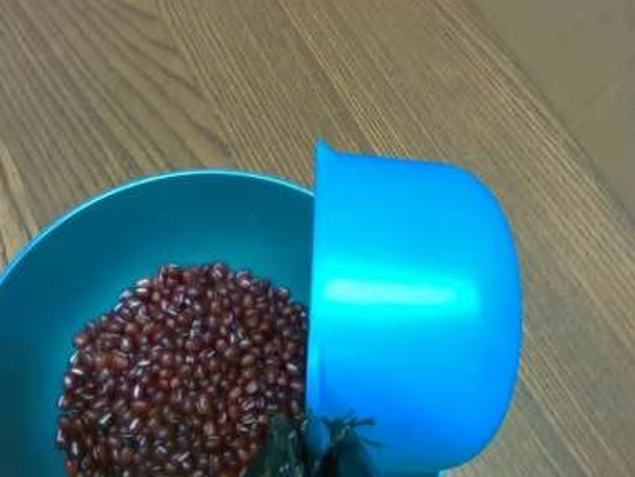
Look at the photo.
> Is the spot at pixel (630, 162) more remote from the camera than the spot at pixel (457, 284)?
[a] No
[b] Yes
[b] Yes
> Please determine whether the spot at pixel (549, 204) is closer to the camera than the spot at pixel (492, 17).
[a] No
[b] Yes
[b] Yes
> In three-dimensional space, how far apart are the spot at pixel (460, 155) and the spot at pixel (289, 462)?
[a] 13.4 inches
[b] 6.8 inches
[a] 13.4 inches
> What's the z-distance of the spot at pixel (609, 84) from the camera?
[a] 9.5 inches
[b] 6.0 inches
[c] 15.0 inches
[c] 15.0 inches
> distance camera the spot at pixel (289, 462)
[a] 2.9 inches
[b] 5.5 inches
[a] 2.9 inches
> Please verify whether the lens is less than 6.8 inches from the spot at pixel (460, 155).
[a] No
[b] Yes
[a] No
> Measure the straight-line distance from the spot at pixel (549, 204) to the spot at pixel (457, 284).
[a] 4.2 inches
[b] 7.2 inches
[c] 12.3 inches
[c] 12.3 inches
